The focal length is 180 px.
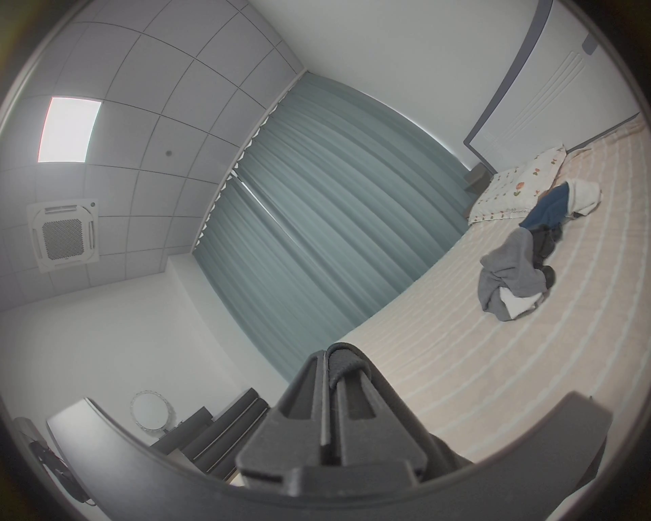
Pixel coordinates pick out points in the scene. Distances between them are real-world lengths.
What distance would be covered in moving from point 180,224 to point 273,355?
2332mm

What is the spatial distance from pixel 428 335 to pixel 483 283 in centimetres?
27.3

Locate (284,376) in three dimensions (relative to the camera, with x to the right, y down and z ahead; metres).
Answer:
(-0.583, 1.681, 2.253)

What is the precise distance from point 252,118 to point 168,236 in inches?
80.00

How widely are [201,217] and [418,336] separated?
3014 mm

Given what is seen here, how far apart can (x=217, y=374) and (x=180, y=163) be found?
2.740 m

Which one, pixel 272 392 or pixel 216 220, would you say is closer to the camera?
pixel 272 392

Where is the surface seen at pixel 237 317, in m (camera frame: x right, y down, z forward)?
(-1.326, 0.851, 2.422)

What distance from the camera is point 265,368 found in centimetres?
219.9

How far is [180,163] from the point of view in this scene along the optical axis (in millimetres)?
1484

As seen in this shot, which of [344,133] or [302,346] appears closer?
[344,133]

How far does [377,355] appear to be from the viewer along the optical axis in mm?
739

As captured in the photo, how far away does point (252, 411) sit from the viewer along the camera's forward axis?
162.4 centimetres

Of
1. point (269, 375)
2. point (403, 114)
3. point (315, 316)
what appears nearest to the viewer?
point (403, 114)

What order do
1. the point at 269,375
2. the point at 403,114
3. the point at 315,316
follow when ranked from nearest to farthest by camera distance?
the point at 403,114 → the point at 315,316 → the point at 269,375

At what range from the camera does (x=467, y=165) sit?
1.147m

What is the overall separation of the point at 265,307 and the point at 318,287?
837 millimetres

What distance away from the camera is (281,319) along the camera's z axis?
83.15 inches

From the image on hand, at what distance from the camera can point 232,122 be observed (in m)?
1.580

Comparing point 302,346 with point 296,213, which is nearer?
point 296,213

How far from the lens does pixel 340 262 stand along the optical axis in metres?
1.733

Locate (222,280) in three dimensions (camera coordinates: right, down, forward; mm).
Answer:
(-1557, 300, 2438)

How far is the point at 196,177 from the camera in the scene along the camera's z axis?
1.785 m
